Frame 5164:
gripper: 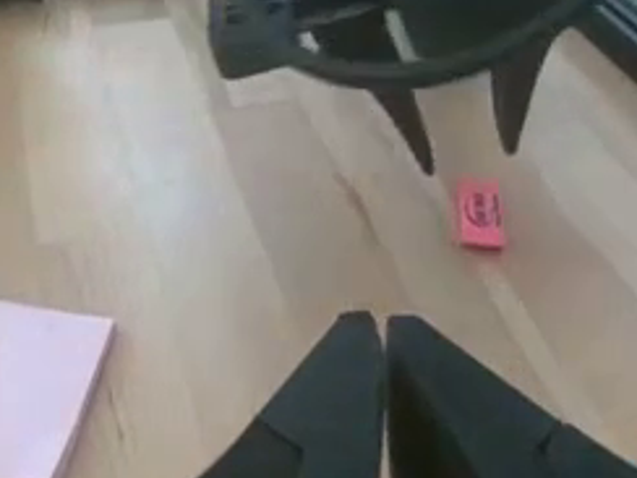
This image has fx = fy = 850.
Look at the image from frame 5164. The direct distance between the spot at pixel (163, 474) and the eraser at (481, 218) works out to 182 mm.
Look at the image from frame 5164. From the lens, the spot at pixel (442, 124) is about 445 mm away.
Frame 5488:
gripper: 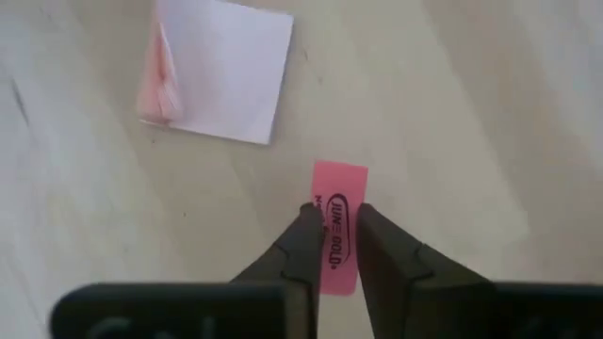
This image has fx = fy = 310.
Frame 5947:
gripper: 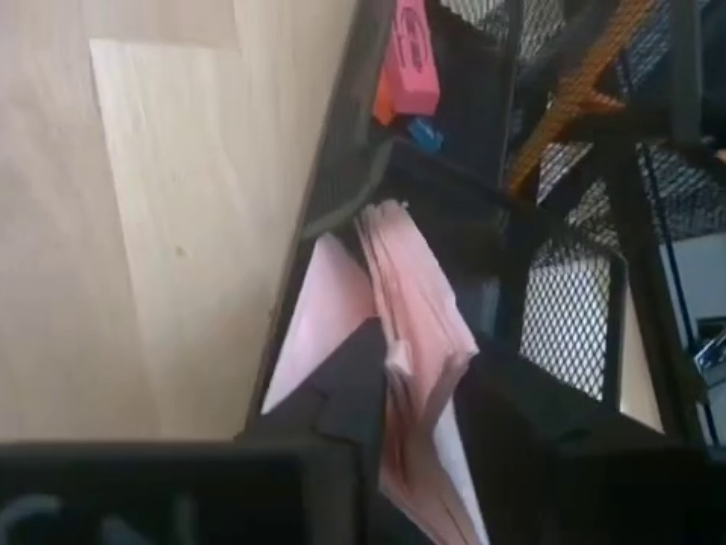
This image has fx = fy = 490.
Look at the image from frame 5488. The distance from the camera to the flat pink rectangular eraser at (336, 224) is 101 mm.
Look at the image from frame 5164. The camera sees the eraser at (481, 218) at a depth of 383 mm.
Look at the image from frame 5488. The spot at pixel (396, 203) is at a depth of 174 mm.
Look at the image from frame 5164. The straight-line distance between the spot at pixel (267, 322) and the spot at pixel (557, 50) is 276 mm.
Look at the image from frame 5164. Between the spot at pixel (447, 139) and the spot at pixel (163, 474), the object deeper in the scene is the spot at pixel (447, 139).
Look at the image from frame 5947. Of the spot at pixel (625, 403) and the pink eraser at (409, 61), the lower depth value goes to the pink eraser at (409, 61).
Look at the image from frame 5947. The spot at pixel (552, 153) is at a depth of 172 mm.
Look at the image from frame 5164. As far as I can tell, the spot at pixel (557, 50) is 507 mm from the camera.
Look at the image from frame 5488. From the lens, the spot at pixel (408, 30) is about 175 mm away.
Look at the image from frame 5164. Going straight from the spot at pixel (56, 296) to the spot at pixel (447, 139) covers 209 mm.
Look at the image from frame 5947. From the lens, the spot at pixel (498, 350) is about 92 mm away.
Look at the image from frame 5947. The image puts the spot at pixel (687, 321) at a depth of 258 mm.
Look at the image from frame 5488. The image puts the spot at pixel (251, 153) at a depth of 175 mm.
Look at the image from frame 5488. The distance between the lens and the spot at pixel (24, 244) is 175 mm.
